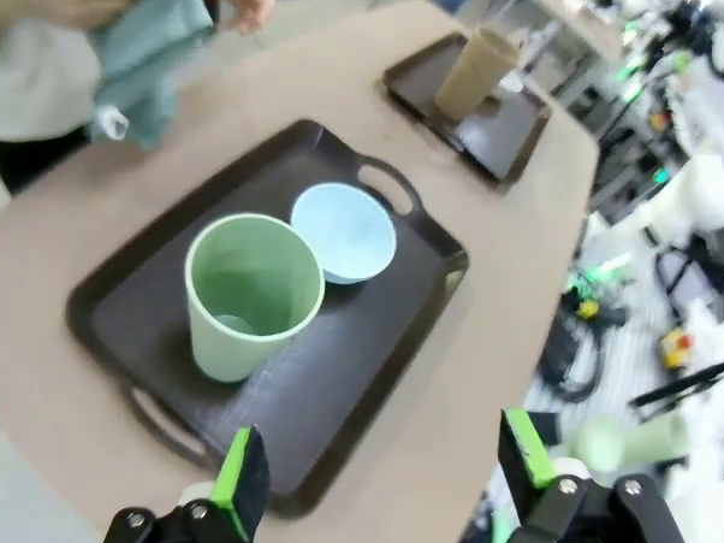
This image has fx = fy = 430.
Is it the spot at pixel (152, 136) or the beige table seen at (499, 330) that's farther from the camera? Tell me briefly. Answer: Looks like the beige table seen at (499, 330).
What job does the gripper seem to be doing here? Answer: It seems to be handling the cup and bowl on the tray, perhaps to sort or clear the dishes.
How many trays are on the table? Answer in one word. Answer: Two
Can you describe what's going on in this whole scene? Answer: A dark tray holding a green cup and a light blue bowl sits on a beige table, with another dark tray and a brown cup farther back. Part of a person with a teal cloth is visible at the upper left, and robotic equipment and cables clutter the blurry background at the right. Two black gripper fingers with bright green parts reach in from the bottom of the view.
